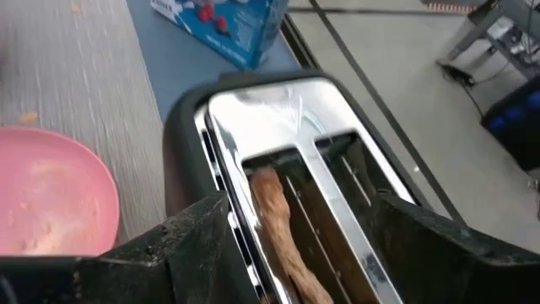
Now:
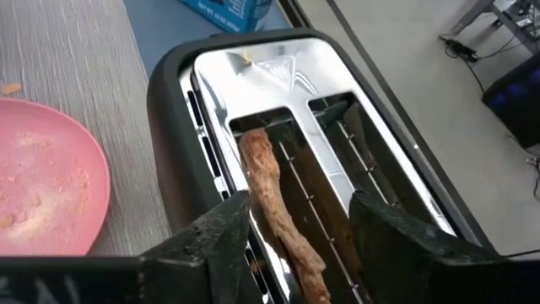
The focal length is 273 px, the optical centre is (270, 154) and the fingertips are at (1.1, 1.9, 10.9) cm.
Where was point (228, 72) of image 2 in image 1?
[239, 112]
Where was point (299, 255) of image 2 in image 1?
[309, 294]
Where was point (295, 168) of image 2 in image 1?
[303, 204]
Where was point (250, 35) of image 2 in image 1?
[260, 76]
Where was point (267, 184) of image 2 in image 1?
[278, 224]
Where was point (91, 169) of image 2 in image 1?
[101, 196]
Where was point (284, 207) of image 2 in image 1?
[294, 246]
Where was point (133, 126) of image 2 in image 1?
[143, 155]
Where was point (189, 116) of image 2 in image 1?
[203, 154]
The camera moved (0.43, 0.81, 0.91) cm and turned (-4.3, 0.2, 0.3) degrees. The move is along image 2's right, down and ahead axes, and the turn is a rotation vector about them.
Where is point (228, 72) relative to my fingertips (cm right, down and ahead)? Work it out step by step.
Same point in image 1: (239, 112)
Lens distortion: small
With the camera's turn undone = (239, 112) rotated by (4.3, -0.2, -0.3) degrees = (237, 91)
Disparity in y = 91 − 72 = 19 px
Pixels from centre = 91 − 154 = -63 px
Depth = (focal length × move down − pixels from centre × move ahead) ÷ disparity = (273 × 0.81 − (-63) × 0.91) ÷ 19 = (221.13 − (-57.33)) ÷ 19 = 278.46 ÷ 19 = 14.7 cm
Right of the camera = (x − centre x) × depth ÷ focal length = (228 − 270) × 14.7 ÷ 273 = -2.3 cm
Down from the camera = (y − centre y) × depth ÷ focal length = (72 − 154) × 14.7 ÷ 273 = -4.4 cm
Offset = (right, down, depth) − fingertips = (-2.3, -4.4, 14.7) − (1.1, 1.9, 10.9) = (-3.4, -6.3, 3.8) cm
Between the fingers? no
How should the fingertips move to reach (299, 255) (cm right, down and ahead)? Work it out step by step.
Same point in image 1: (309, 294)
Lens distortion: small, but the point shifts too little to triangulate reliably
Depth by eye ≈ 10.9 cm
Right of the camera = (x − centre x) × depth ÷ focal length = (299 − 270) × 10.9 ÷ 273 = 1.2 cm
Down from the camera = (y − centre y) × depth ÷ focal length = (255 − 154) × 10.9 ÷ 273 = 4.0 cm
Offset = (right, down, depth) − fingertips = (1.2, 4.0, 10.9) − (1.1, 1.9, 10.9) = (0.1, 2.1, 0.0) cm
Between the fingers? no
